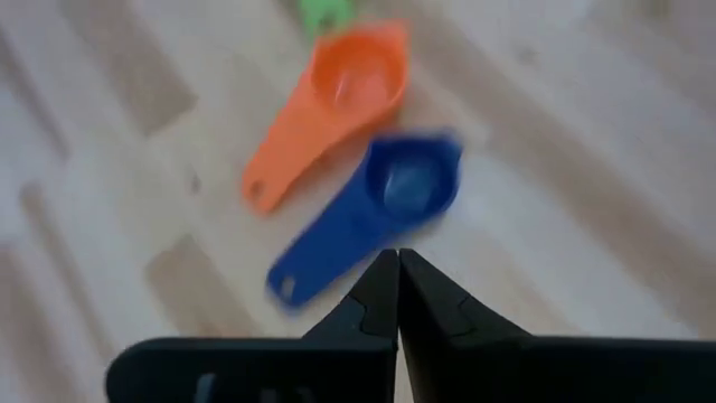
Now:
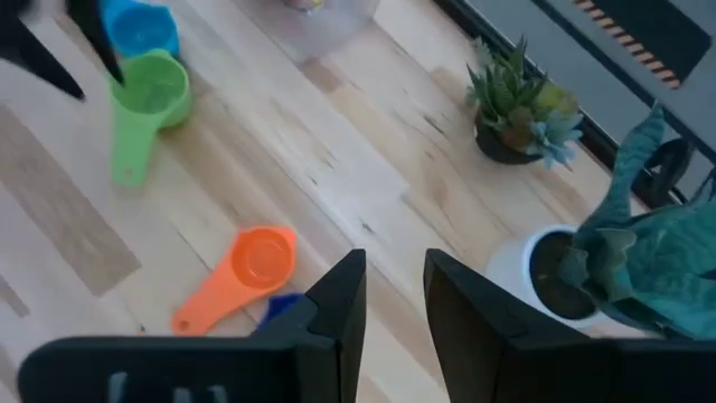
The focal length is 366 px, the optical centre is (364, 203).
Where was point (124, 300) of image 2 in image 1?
[177, 145]
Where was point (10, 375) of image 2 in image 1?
[49, 224]
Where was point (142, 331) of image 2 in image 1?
[196, 186]
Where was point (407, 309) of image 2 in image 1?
[604, 182]
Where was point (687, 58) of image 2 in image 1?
out of view
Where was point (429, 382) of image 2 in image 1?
[651, 307]
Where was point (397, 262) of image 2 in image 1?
[583, 108]
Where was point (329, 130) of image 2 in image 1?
out of view
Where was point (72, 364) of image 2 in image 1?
on the gripper
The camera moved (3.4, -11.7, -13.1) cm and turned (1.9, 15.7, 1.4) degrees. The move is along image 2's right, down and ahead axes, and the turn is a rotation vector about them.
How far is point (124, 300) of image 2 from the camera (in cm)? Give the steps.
Same point in image 1: (177, 145)
Lens distortion: small
Without the rotation = (177, 145) rotated by (-1.9, -15.7, -1.4) degrees = (25, 153)
Disparity in y = 153 - 300 = -147 px
Pixels from centre = 153 - 203 = -50 px
Depth = (focal length × move down - pixels from centre × move ahead) / disparity = (366 × (-11.7) - (-50) × (-13.1)) / (-147) = (-4282.2 - 655) / (-147) = -4937.2 / (-147) = 33.6 cm
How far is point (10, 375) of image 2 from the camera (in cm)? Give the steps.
Same point in image 1: (49, 224)
Lens distortion: small
Without the rotation = (49, 224) rotated by (-1.9, -15.7, -1.4) degrees = (-188, 258)
Disparity in x = -188 - 10 = -198 px
Pixels from centre = -188 - 364 = -552 px
Depth = (focal length × move right - pixels from centre × move ahead) / disparity = (366 × 3.4 - (-552) × (-13.1)) / (-198) = (1244.4 - 7231.2) / (-198) = -5986.8 / (-198) = 30.2 cm
